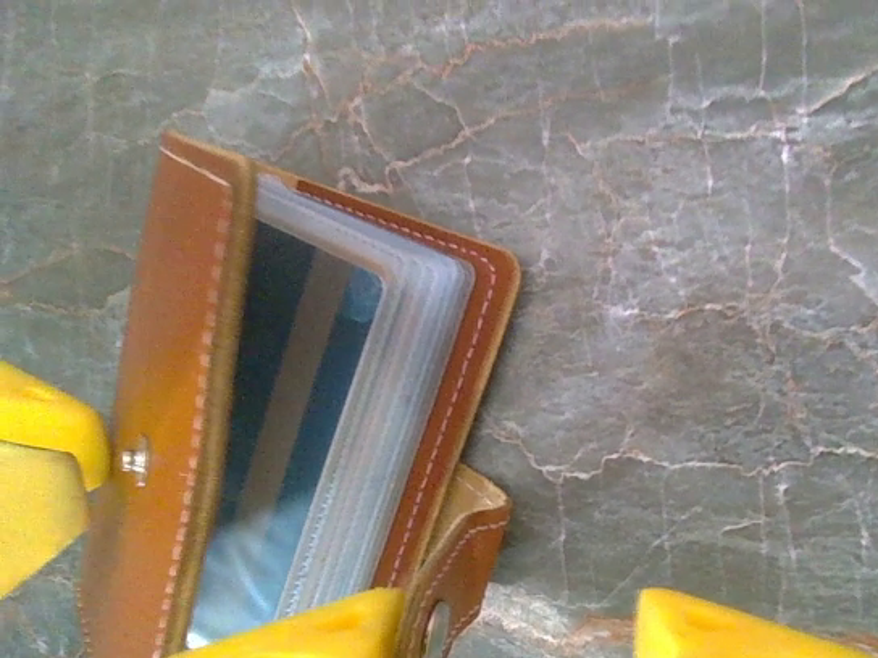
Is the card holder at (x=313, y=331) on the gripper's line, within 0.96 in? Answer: no
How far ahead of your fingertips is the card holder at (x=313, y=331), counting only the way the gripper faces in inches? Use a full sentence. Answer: Depth-wise, along the approach, the card holder at (x=313, y=331) lies in front of the fingers by 1.5 in.
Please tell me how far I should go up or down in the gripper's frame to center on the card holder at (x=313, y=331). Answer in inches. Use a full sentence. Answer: The gripper's vertical error to the card holder at (x=313, y=331), expressed in its own frame, is 1.2 in up.
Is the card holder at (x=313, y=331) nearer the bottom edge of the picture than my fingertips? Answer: No.
